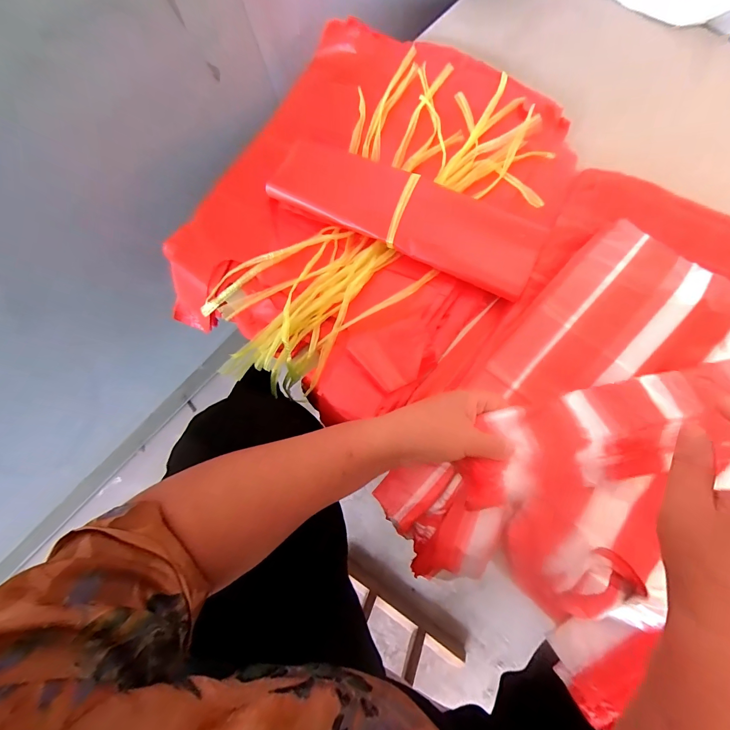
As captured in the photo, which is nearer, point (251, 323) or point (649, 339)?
point (649, 339)

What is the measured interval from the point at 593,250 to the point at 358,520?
0.698 m

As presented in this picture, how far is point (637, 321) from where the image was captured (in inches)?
15.23

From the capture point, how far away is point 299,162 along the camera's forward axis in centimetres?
48.1

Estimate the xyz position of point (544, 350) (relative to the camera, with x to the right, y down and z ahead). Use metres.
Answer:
(0.203, -0.017, 0.402)

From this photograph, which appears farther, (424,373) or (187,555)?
(424,373)

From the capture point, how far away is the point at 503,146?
0.466m

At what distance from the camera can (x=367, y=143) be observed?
49.9cm

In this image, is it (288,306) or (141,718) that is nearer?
(141,718)

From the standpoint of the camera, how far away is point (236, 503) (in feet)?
0.998

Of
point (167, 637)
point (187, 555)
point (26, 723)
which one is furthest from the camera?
point (187, 555)

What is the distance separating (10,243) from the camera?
0.329m

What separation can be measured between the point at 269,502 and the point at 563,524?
0.933ft

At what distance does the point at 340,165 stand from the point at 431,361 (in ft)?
0.996

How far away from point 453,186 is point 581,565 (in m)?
0.465

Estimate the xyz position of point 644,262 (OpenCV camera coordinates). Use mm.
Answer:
(317, -117, 403)

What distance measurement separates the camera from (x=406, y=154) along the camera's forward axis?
0.497 meters

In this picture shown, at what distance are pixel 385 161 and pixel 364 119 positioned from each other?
0.077m

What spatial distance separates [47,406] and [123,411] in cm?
22.7

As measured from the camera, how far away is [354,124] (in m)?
0.518

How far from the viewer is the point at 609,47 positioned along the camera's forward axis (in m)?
0.541

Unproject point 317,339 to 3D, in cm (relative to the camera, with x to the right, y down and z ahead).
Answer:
(-6.0, -3.2, 44.6)

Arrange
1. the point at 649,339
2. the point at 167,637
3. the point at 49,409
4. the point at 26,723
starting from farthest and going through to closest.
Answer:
the point at 49,409, the point at 649,339, the point at 167,637, the point at 26,723
